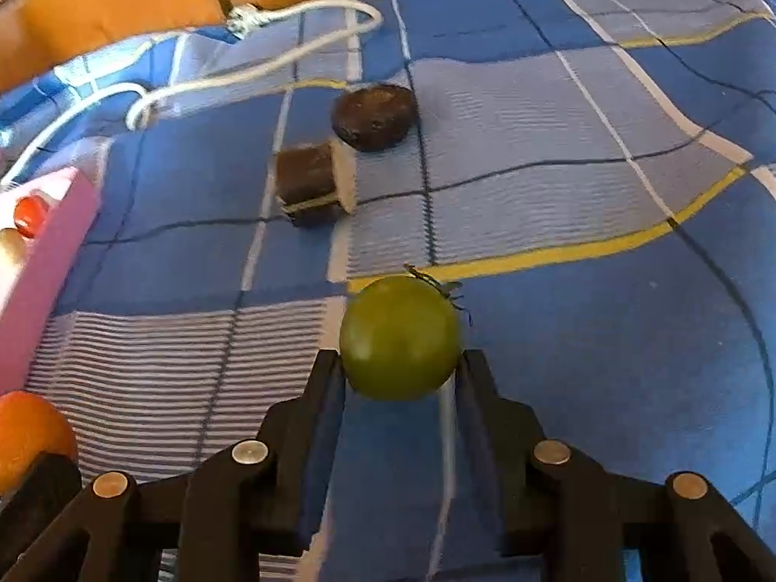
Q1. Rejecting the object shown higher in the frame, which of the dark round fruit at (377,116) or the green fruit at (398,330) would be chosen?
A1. the green fruit

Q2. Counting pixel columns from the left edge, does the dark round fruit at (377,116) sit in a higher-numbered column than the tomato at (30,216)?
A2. yes

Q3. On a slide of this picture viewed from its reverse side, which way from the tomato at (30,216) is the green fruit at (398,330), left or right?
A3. left

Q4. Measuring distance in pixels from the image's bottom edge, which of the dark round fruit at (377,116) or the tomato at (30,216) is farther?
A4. the dark round fruit

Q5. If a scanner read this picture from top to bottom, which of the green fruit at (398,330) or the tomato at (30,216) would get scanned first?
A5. the tomato

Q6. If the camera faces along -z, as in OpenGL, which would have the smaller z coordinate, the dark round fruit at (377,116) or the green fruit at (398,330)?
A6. the dark round fruit

